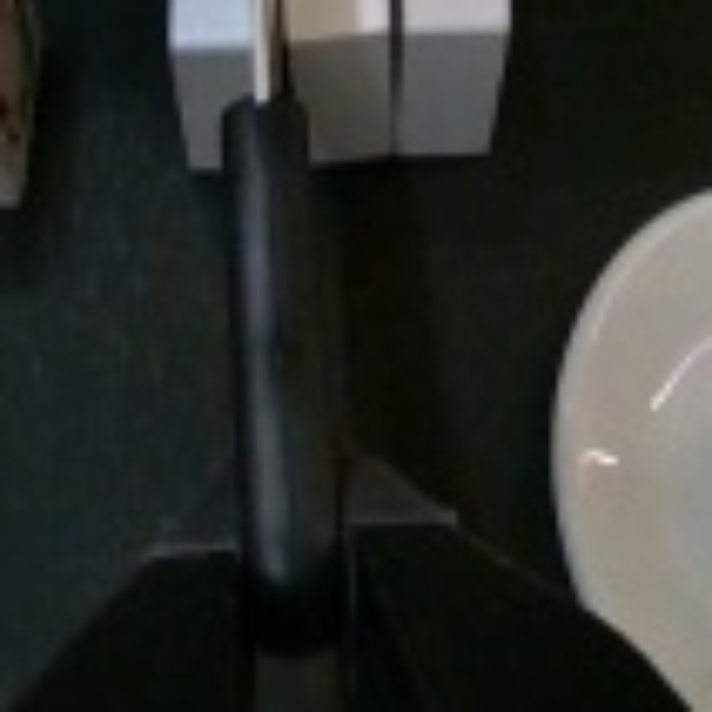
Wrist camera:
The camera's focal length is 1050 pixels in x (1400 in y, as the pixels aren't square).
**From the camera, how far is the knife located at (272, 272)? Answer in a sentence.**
The distance between the lens and the knife located at (272, 272) is 13.0 cm.

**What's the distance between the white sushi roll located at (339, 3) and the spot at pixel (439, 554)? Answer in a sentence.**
A string stretched from the white sushi roll located at (339, 3) to the spot at pixel (439, 554) would measure 12.7 cm.

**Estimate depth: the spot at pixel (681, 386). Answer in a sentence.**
The depth of the spot at pixel (681, 386) is 22.8 cm.

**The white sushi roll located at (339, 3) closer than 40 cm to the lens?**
yes

